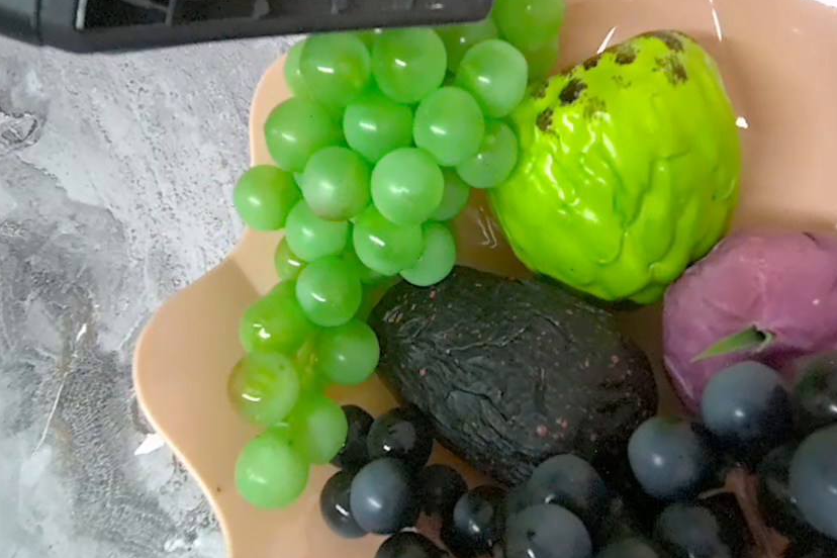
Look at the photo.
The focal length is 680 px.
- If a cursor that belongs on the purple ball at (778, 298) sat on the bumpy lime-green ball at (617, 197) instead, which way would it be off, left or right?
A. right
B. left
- B.
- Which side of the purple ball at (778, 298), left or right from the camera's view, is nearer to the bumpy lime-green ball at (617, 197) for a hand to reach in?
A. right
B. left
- B.
